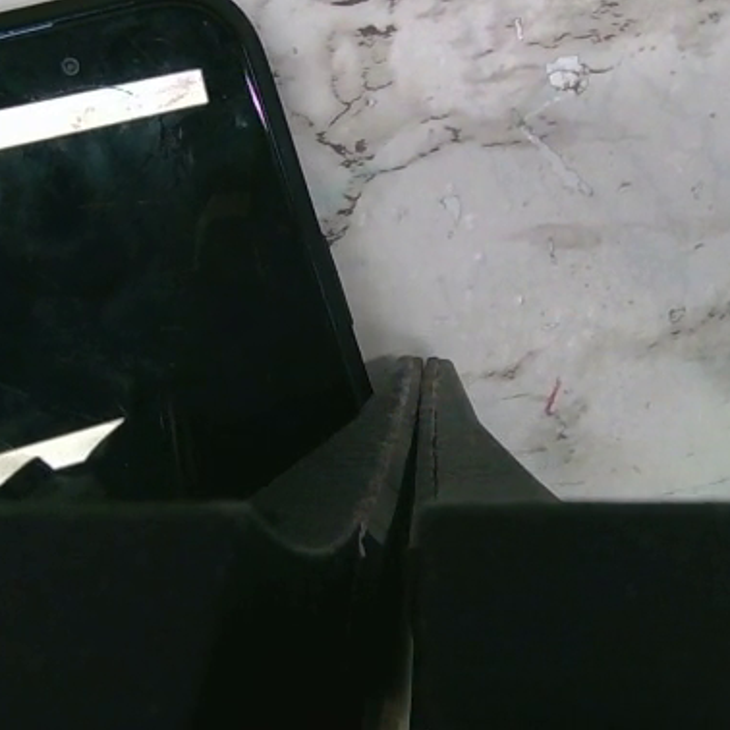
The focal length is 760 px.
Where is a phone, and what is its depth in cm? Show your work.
Pixel: (78, 230)
Opposite edges: (23, 11), (119, 427)
Span in pixels = √((119 − 23)² + (427 − 11)²) = 427 px
Physical span ≈ 7.4 cm
Distance from the camera = focal length × physical span / span in pixels = 760 × 7.4 / 427 = 13.2 cm
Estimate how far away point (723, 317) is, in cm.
16.8
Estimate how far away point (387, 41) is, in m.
0.143
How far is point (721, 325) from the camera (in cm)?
16.8
